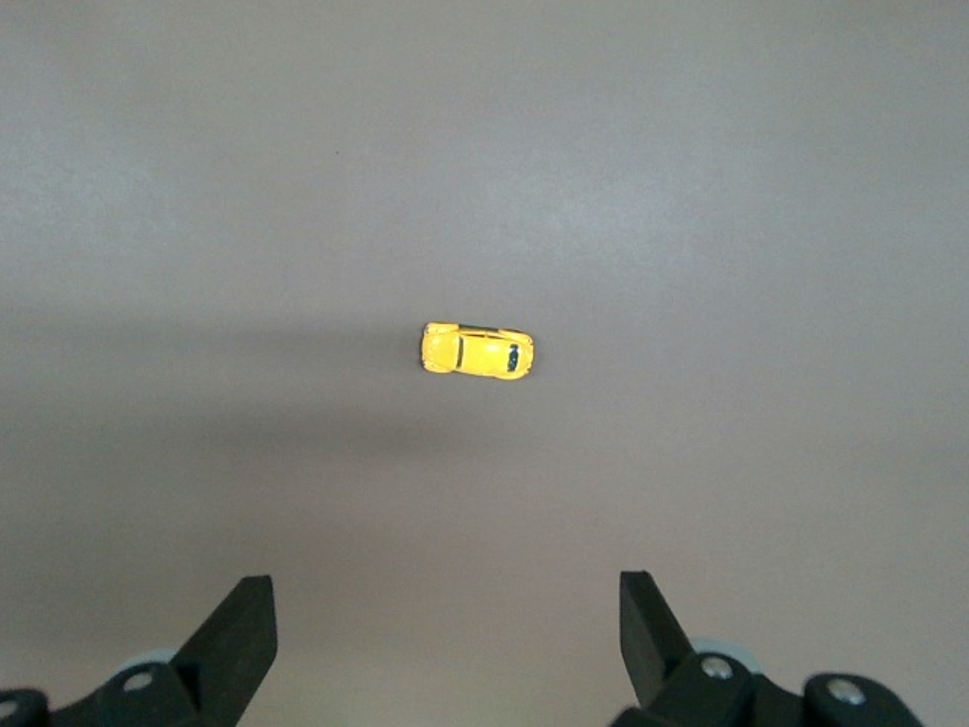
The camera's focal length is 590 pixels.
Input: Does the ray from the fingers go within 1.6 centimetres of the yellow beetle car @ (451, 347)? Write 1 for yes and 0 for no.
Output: 0
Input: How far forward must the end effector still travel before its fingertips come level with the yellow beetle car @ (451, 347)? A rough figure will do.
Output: The yellow beetle car @ (451, 347) is 40 centimetres ahead.
